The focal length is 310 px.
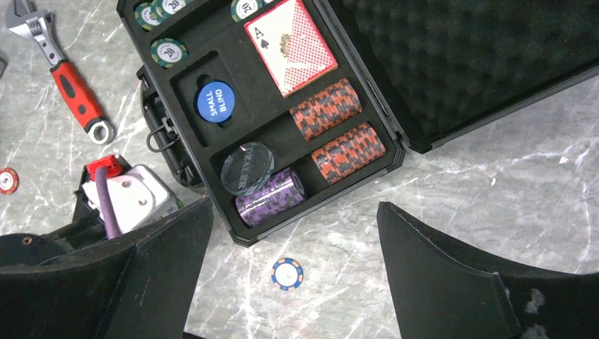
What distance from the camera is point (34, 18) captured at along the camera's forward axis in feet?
1.411

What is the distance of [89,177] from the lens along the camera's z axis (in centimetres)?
29.6

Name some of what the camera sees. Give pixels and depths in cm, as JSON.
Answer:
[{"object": "black foam-lined hard case", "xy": [459, 56], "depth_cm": 25.1}, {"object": "red card deck", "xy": [292, 44], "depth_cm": 32.0}]

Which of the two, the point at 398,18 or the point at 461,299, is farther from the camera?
the point at 398,18

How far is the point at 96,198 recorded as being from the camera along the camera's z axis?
27.3 cm

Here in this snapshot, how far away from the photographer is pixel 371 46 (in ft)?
1.025

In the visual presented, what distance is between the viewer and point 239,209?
0.322 m

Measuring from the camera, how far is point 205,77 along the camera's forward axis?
14.25 inches

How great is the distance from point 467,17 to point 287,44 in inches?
6.60

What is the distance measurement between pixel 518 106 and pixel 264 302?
0.343 m

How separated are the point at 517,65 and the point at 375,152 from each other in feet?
0.436

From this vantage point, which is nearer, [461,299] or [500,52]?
[461,299]

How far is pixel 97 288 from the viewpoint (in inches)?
2.67

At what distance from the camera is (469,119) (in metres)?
0.260

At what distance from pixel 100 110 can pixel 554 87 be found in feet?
1.637

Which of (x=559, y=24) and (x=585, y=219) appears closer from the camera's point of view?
(x=559, y=24)

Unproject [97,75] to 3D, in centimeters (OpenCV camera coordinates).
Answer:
(-29.4, -13.1, 43.0)

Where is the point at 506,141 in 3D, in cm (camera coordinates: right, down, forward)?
(22.7, -3.0, 34.1)
